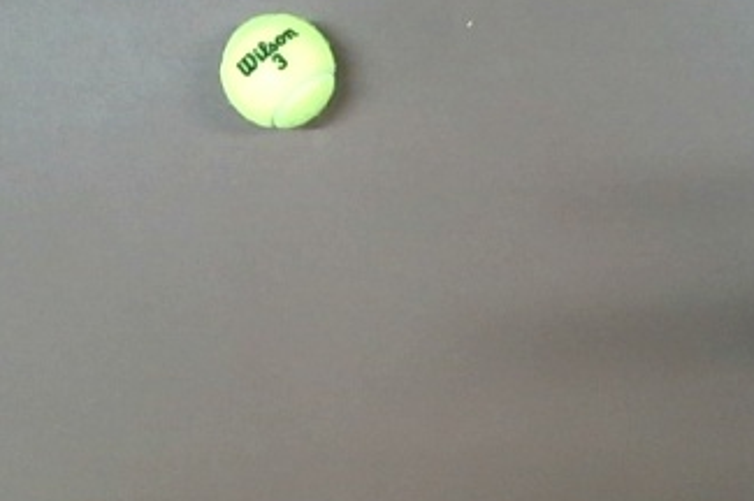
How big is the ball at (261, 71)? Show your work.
True size ≈ 6.7 cm
Endpoints: (221, 71), (335, 71)
Size in the image = 335 - 221 = 114 px
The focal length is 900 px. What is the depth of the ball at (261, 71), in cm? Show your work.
Depth = focal length * true size / size in the image = 900 * 6.7 / 114 = 52.9 cm
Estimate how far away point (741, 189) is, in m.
0.592
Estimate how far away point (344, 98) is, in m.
0.583
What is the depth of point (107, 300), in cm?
61.0
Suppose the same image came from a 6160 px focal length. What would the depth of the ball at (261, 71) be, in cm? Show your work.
Depth = focal length * true size / size in the image = 6160 * 6.7 / 114 = 362.0 cm
